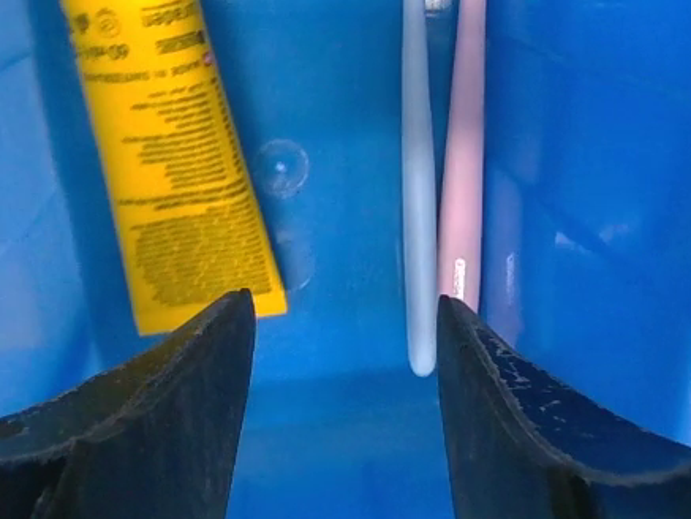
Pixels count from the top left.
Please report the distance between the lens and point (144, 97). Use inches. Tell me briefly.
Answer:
Along the camera's viewing axis, point (144, 97) is 7 inches out.
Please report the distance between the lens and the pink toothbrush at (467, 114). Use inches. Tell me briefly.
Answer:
Along the camera's viewing axis, the pink toothbrush at (467, 114) is 8 inches out.
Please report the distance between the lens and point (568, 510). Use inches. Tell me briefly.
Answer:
Along the camera's viewing axis, point (568, 510) is 2 inches out.
